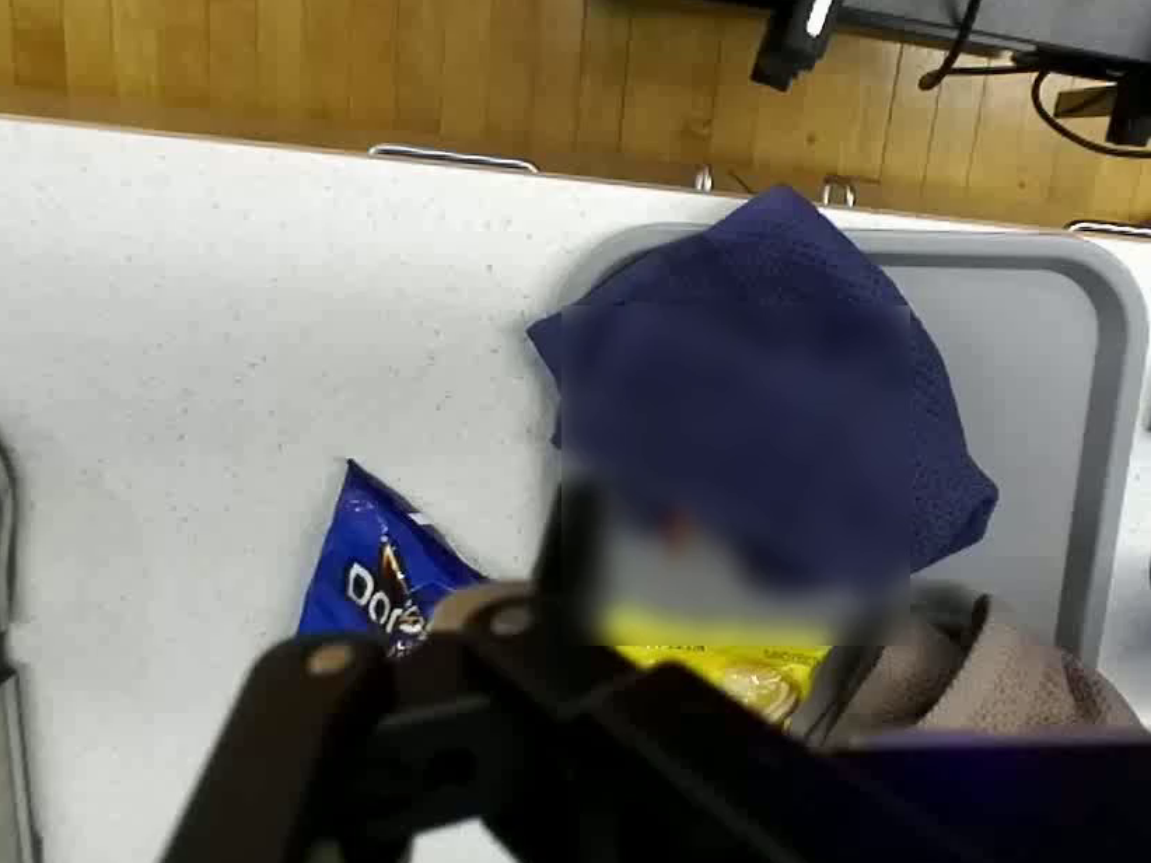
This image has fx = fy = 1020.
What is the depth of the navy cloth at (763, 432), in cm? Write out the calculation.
True size ~ 18.6 cm
Opposite edges: (667, 243), (841, 583)
Size in the image = sqrt((841 - 667)**2 + (583 - 243)**2) = 382 px
Distance from the camera = focal length * true size / size in the image = 1020 * 18.6 / 382 = 49.7 cm
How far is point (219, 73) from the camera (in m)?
1.312
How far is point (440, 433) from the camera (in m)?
0.543
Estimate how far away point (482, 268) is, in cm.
51.9
